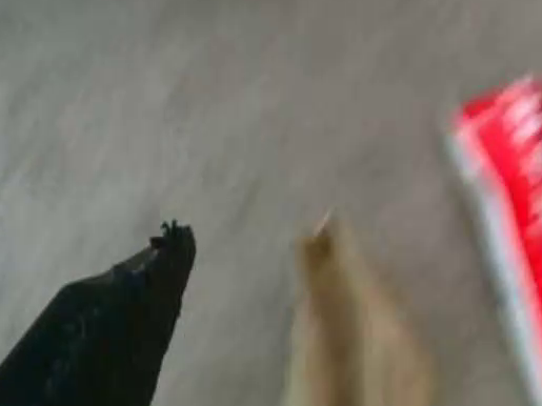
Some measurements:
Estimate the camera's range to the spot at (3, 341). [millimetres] About 321 mm.
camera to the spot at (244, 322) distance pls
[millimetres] 299 mm, roughly.
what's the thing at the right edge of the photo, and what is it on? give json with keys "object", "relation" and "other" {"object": "red and white item", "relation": "on", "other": "grey surface"}
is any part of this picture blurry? yes, quite blurry
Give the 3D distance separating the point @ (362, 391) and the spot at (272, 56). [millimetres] Roughly 199 mm.
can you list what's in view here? there's a black pointed thing, a blurry tan thing, a red and white item, and a plain grey surface.
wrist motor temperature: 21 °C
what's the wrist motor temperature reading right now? the wrist motor is at 21 °c.
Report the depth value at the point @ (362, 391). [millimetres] That's 233 mm.
